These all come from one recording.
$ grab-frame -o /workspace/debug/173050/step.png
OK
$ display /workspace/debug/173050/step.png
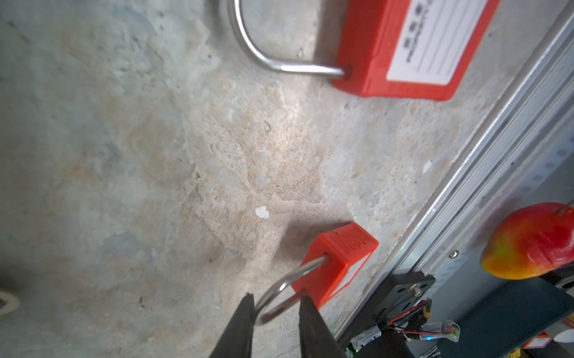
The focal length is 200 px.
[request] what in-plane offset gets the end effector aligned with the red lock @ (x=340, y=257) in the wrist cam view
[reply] Right: 1.2 inches; up: 0.7 inches
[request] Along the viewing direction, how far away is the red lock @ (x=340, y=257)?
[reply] About 3.8 inches
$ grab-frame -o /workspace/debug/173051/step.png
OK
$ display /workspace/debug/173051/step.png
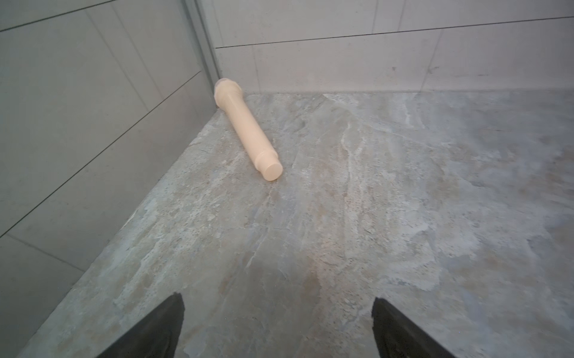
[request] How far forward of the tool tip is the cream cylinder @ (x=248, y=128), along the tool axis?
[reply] About 8.7 inches
